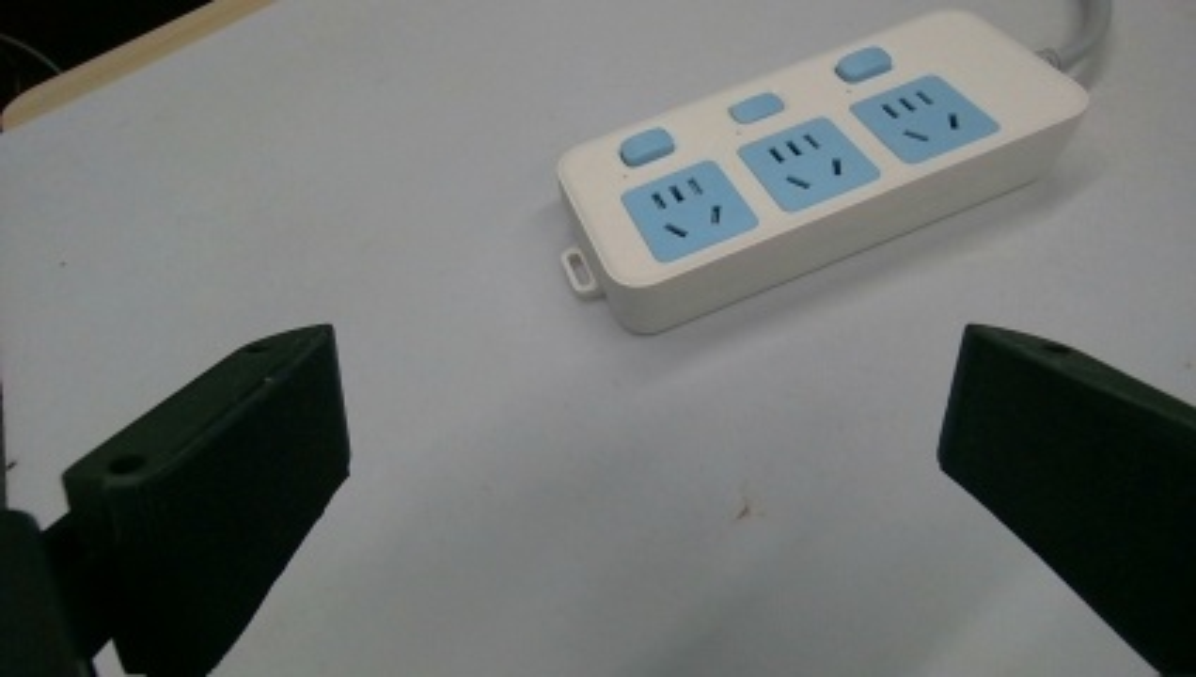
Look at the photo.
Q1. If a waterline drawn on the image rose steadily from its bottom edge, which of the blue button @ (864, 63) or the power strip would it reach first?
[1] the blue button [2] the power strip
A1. 2

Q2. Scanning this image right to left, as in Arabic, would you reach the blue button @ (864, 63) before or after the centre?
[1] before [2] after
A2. 1

